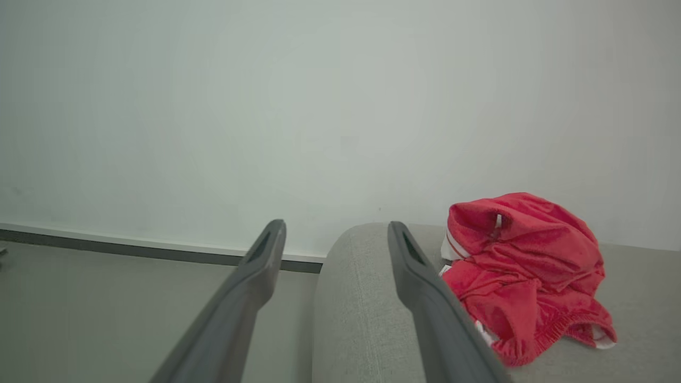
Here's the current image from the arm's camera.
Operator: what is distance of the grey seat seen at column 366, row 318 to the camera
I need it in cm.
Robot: About 31.7 centimetres from the camera.
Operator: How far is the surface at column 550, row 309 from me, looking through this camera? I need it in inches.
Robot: Roughly 10.8 inches from the viewpoint.
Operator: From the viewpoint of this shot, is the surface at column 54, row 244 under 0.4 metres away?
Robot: No
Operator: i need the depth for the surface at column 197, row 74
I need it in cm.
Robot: It's roughly 58.3 centimetres from the lens.
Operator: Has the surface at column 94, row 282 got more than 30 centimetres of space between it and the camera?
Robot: Yes
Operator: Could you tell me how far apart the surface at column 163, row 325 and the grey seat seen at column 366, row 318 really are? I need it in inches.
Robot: Somewhere around 21.7 inches.
